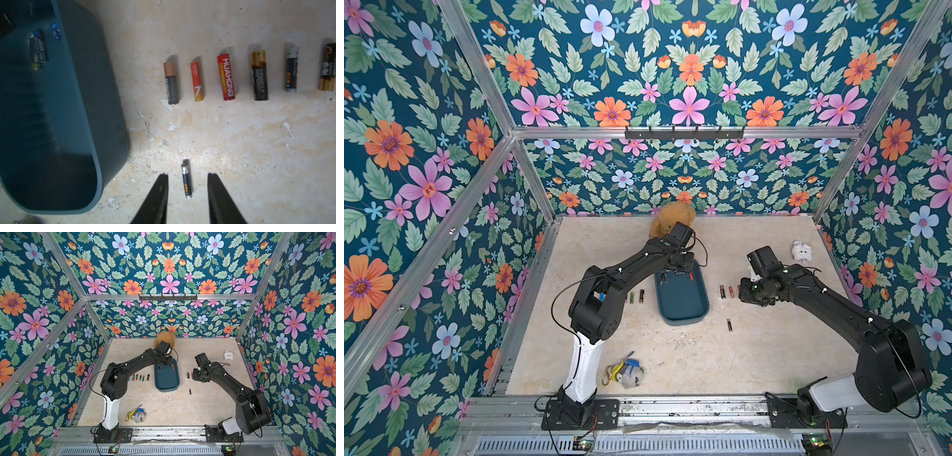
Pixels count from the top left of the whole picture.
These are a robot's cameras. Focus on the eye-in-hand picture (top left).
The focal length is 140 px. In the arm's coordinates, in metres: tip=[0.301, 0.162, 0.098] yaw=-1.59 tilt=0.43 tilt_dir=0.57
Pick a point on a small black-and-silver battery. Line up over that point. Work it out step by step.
Small black-and-silver battery: at (186, 181)
Going straight down, the gripper lands at: (202, 137)
Offset right in the picture ≈ -0.019 m
Offset up in the picture ≈ -0.054 m
Picture right, in the arm's axes = (cos(yaw), sin(yaw)) = (cos(-1.59), sin(-1.59)) = (-0.019, -1.000)
Picture up, in the arm's axes = (-sin(yaw), cos(yaw)) = (1.000, -0.019)
Move = offset right × picture right + offset up × picture up = -0.019 × (-0.019, -1.000) + (-0.054) × (1.000, -0.019) = (-0.054, 0.020) m
Goal = tip + move = (0.301, 0.162) + (-0.054, 0.020) = (0.247, 0.182) m
Length of the move = √((-0.054)² + 0.020²) = 0.058 m
Lined up before moving (within 0.02 m)? 0.058 ≥ 0.02, so no
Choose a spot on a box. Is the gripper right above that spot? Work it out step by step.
Box: at (110, 87)
Going straight down, the gripper lands at: (202, 137)
Offset right in the picture ≈ -0.117 m
Offset up in the picture ≈ 0.058 m
Picture right, in the arm's axes = (cos(yaw), sin(yaw)) = (cos(-1.59), sin(-1.59)) = (-0.019, -1.000)
Picture up, in the arm's axes = (-sin(yaw), cos(yaw)) = (1.000, -0.019)
Move = offset right × picture right + offset up × picture up = -0.117 × (-0.019, -1.000) + 0.058 × (1.000, -0.019) = (0.060, 0.116) m
Goal = tip + move = (0.301, 0.162) + (0.060, 0.116) = (0.361, 0.278) m
Length of the move = √(0.060² + 0.116²) = 0.131 m
Lined up (within 0.02 m)? 0.131 ≥ 0.02, so no
